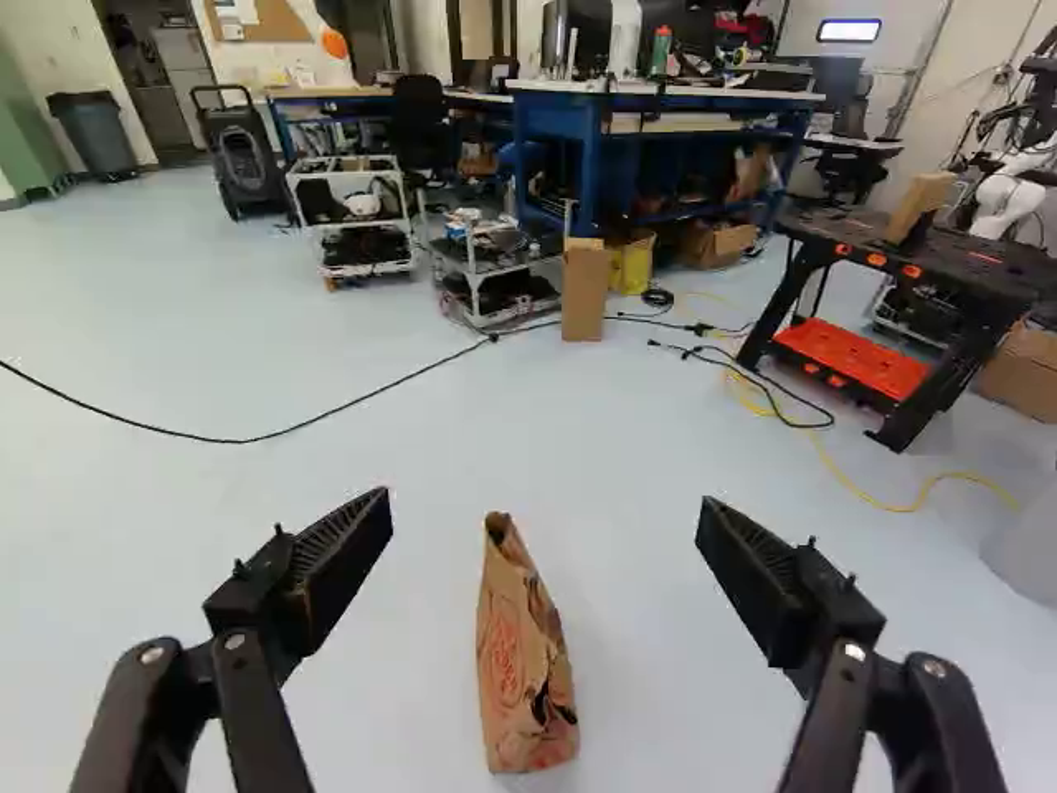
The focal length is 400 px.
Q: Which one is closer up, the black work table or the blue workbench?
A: The black work table
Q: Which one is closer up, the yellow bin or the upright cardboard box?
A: The upright cardboard box
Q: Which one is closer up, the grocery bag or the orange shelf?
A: The grocery bag
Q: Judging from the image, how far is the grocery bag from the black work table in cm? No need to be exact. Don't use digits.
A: One hundred fifty-two centimetres
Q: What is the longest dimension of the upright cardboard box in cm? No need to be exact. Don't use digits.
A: Forty-six centimetres
